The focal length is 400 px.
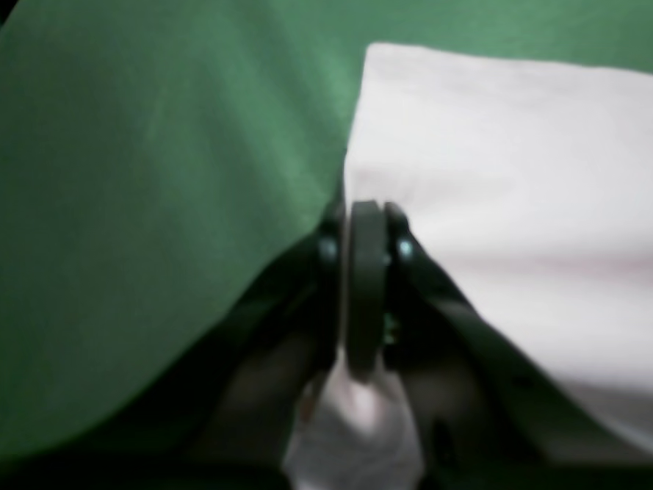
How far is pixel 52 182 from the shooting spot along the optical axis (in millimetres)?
195

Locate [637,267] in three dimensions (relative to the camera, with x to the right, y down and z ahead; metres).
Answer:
(0.118, 0.009, 0.142)

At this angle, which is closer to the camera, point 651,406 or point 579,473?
point 579,473

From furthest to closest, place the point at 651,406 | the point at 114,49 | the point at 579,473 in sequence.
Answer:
the point at 114,49, the point at 651,406, the point at 579,473

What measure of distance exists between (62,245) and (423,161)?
0.534ft

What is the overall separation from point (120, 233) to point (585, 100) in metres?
0.211

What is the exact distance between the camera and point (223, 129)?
0.188 m

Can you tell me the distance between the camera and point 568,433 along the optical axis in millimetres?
50

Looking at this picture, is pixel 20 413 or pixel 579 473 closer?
pixel 579 473

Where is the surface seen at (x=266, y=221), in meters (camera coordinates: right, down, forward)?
(-0.025, -0.010, 0.174)

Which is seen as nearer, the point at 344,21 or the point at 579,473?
the point at 579,473

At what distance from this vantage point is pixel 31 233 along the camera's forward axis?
190 millimetres

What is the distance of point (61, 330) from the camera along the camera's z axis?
176 mm

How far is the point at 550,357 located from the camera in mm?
141

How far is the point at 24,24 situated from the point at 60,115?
64 millimetres

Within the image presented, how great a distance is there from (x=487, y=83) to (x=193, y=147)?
136mm

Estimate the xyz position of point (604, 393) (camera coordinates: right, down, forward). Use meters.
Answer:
(0.100, 0.053, 0.134)

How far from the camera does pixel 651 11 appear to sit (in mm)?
170

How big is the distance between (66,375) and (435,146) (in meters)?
0.180

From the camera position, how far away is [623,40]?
16.9cm

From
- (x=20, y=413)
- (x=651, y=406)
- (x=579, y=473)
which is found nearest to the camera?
(x=579, y=473)

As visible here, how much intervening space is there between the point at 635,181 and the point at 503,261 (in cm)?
6.2

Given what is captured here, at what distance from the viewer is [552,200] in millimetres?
150
